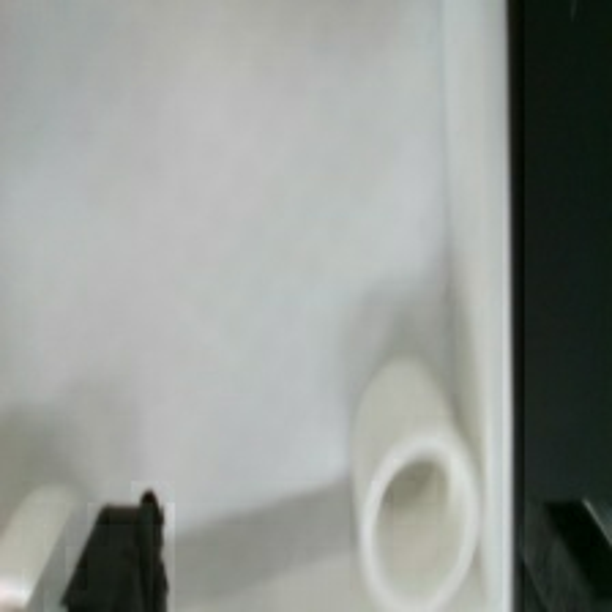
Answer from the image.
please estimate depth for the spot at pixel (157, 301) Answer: 13.2 cm
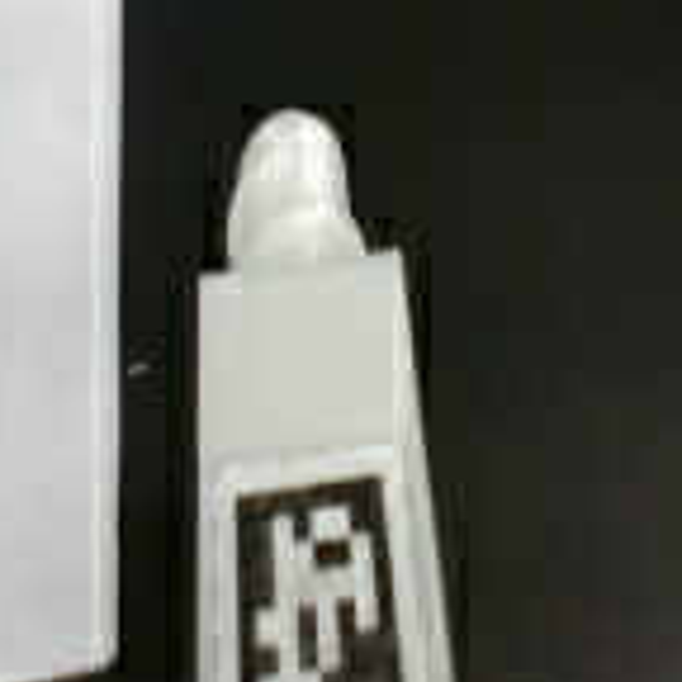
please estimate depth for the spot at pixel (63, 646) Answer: 11.9 cm
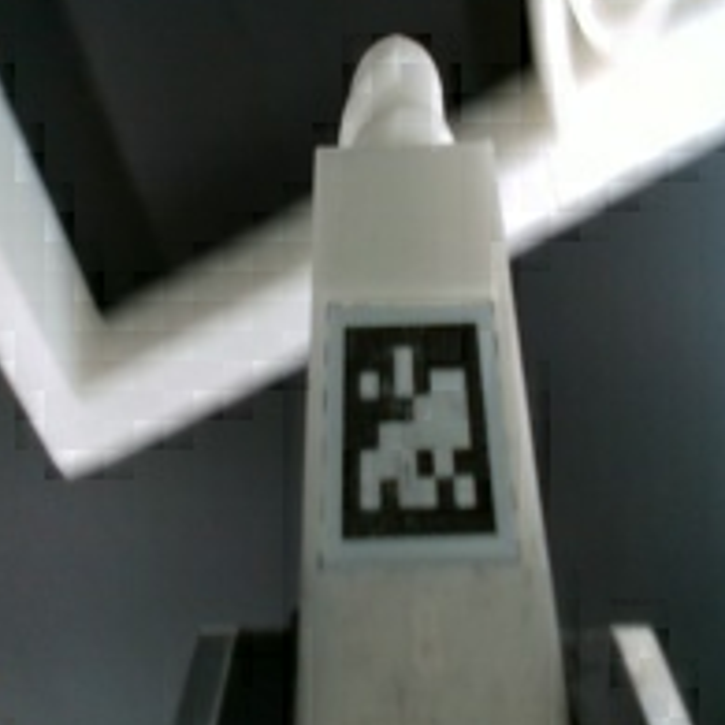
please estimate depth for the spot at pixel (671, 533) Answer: 30.4 cm
